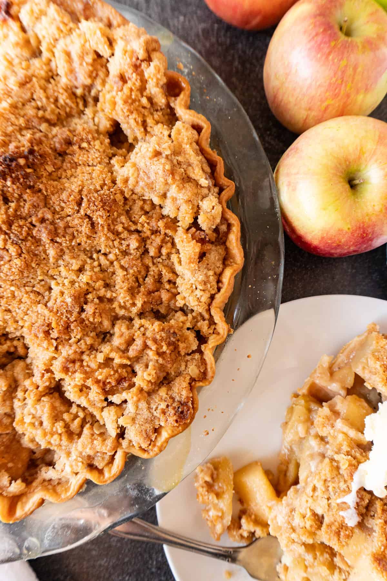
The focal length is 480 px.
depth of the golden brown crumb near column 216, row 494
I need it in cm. 28.0 cm, roughly.
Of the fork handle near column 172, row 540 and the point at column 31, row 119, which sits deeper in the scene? The fork handle near column 172, row 540 is the farther one.
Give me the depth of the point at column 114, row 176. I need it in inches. Close to 8.7 in.
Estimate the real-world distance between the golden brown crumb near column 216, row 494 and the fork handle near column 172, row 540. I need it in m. Roughly 0.037 m in a straight line.
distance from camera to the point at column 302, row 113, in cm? Around 27.7 cm.
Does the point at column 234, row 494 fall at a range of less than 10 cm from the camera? Nope.
